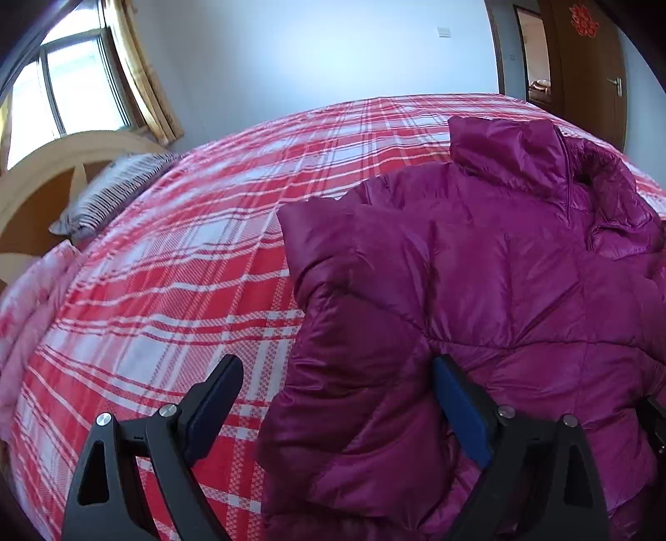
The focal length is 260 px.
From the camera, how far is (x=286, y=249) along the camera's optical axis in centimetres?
13.5

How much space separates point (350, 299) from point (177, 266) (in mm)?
225

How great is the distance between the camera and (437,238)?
13.0 centimetres

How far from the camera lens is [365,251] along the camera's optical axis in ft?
0.38

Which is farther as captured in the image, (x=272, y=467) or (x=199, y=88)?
(x=199, y=88)

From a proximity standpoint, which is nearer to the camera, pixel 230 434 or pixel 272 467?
pixel 272 467

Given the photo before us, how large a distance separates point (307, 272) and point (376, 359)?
49 mm

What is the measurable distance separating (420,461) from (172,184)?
0.77m

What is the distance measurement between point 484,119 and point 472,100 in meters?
0.76

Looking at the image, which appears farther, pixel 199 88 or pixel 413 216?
pixel 199 88

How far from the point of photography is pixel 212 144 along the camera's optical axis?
922 millimetres

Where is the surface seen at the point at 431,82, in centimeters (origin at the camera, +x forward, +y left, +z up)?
(135.6, -71.8, 152.6)

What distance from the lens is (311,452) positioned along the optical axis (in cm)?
8.0

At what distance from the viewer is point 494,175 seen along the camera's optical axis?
0.16 meters

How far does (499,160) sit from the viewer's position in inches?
6.10

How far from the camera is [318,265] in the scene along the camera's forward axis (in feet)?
0.38

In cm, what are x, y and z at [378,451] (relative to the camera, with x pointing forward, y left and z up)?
(7.7, -1.5, -5.9)
